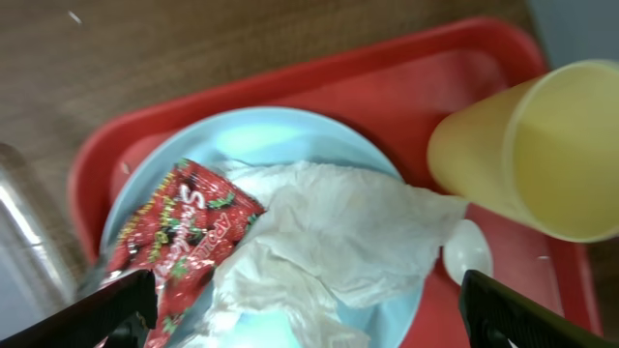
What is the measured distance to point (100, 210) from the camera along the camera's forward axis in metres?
0.18

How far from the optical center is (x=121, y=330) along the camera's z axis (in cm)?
8.0

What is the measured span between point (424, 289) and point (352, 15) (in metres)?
0.19

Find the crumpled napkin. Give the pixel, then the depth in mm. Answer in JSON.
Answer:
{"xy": [338, 242], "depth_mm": 184}

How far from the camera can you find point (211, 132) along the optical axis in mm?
179

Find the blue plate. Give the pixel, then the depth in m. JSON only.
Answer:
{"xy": [251, 135], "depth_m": 0.188}

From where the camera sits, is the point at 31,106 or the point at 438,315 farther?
the point at 438,315

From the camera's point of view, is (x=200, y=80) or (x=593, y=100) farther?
(x=200, y=80)

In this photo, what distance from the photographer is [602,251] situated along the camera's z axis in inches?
9.28

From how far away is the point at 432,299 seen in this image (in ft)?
0.72

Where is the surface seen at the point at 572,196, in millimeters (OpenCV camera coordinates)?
(126, 10, 149)

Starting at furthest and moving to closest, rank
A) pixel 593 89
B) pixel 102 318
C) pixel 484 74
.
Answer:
pixel 484 74, pixel 593 89, pixel 102 318

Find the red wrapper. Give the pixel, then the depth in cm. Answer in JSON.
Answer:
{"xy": [179, 237], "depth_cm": 17.4}

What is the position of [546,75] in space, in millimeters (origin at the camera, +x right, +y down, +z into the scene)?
(95, -40, 125)

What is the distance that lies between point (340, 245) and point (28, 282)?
181 millimetres

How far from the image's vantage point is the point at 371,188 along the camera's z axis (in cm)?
18.6

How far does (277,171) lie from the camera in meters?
0.20

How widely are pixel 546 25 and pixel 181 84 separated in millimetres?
249

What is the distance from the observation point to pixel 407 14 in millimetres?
208

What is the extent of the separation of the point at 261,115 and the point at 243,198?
50mm
